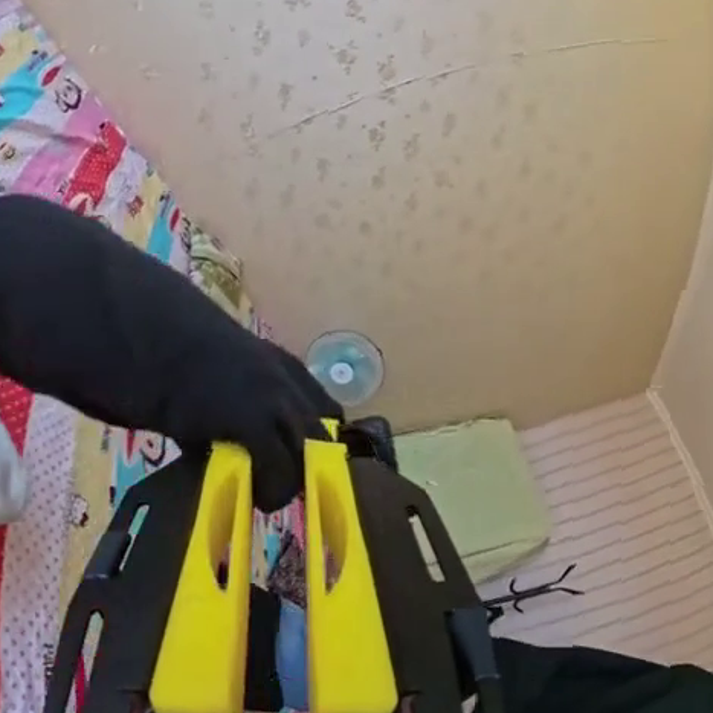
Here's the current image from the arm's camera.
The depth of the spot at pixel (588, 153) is 1.7 metres.
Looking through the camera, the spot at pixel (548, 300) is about 2.3 metres away.
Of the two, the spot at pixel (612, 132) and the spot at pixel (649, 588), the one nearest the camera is the spot at pixel (612, 132).
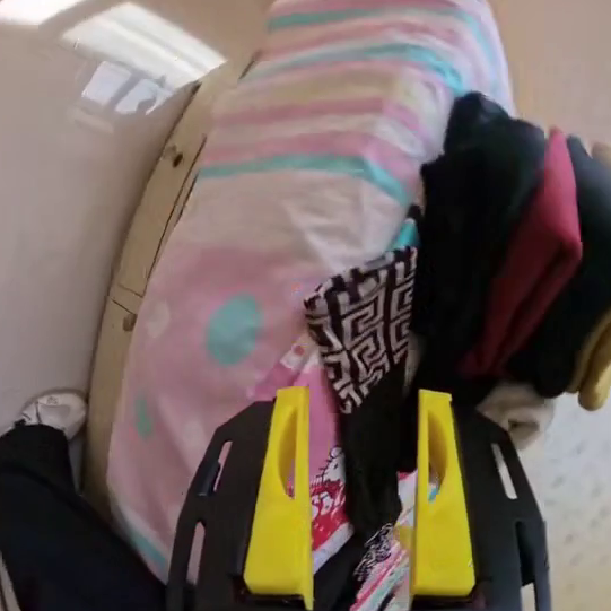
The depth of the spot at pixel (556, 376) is 0.4 metres.
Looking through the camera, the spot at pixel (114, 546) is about 0.6 metres away.
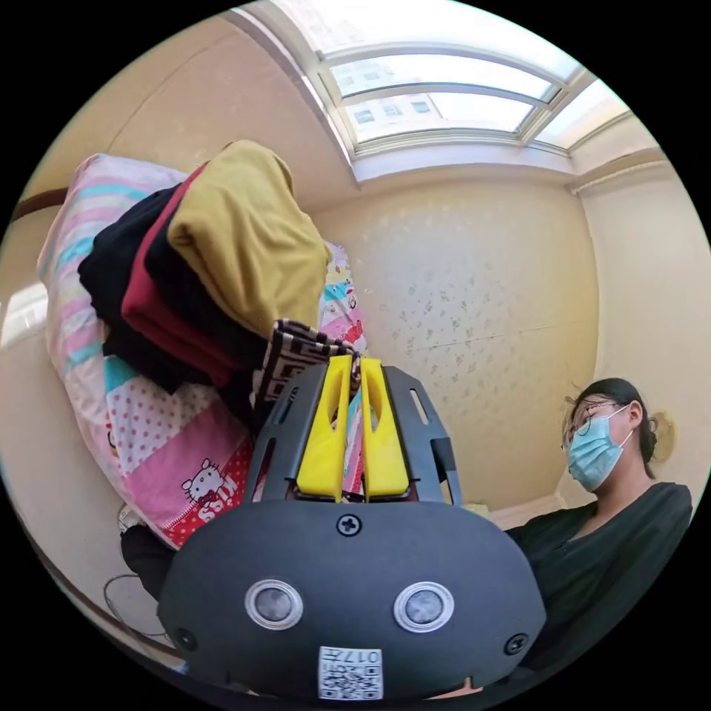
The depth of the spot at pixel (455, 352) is 1.7 metres.
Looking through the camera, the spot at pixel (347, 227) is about 1.6 metres away.
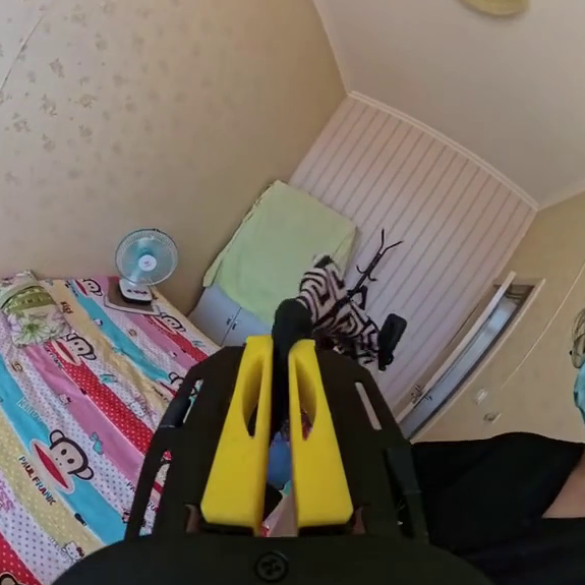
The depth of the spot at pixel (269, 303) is 2.5 metres.
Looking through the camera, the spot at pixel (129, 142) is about 1.3 metres away.
